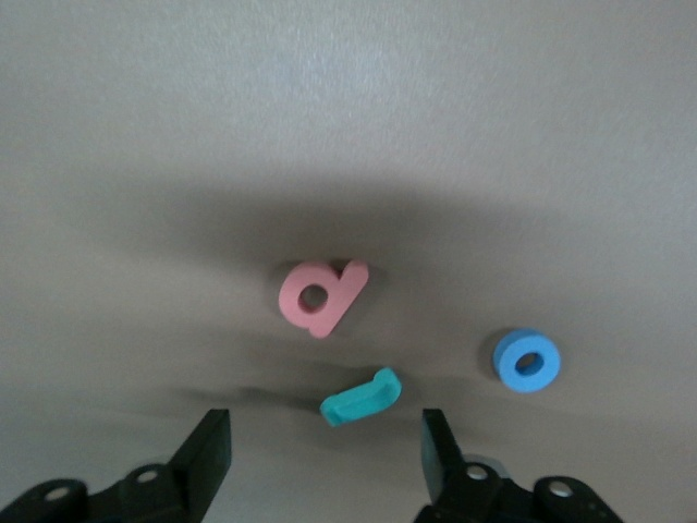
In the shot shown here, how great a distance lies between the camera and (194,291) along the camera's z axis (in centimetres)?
15.9

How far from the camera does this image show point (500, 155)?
150mm

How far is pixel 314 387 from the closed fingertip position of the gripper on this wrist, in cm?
1.6

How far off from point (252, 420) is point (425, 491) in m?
0.085

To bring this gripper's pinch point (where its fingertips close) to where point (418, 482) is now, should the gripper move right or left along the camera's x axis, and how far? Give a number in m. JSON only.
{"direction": "right", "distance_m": 0.040}

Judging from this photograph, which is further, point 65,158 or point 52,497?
point 65,158

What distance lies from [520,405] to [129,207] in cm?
17.4

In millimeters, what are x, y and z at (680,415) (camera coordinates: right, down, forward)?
(143, 65, 183)

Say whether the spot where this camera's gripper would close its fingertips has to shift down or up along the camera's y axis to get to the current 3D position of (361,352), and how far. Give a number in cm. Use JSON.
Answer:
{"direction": "up", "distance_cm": 2.8}

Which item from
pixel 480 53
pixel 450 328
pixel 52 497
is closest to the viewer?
pixel 52 497

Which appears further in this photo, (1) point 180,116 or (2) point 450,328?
(2) point 450,328

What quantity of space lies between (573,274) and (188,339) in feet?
0.499

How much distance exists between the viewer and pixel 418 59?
0.459ft

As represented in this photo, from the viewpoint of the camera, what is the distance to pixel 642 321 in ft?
0.557

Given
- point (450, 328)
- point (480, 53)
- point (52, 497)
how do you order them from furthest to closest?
point (450, 328) → point (480, 53) → point (52, 497)

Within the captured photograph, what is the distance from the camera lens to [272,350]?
167 millimetres

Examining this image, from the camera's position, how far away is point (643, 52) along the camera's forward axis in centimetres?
14.2

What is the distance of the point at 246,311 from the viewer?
0.162 metres

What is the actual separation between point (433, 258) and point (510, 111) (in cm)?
5.8

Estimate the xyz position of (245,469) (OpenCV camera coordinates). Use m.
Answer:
(-0.046, 0.088, 0.183)

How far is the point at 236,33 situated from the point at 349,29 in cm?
3.6

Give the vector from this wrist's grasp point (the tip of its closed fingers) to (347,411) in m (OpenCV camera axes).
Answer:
(0.009, -0.004, 0.004)

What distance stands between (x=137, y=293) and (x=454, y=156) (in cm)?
12.8

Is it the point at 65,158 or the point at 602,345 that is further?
the point at 602,345

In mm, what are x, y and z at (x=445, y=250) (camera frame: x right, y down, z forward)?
(35, -6, 159)

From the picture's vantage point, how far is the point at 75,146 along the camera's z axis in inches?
5.66

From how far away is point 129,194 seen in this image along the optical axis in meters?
0.149
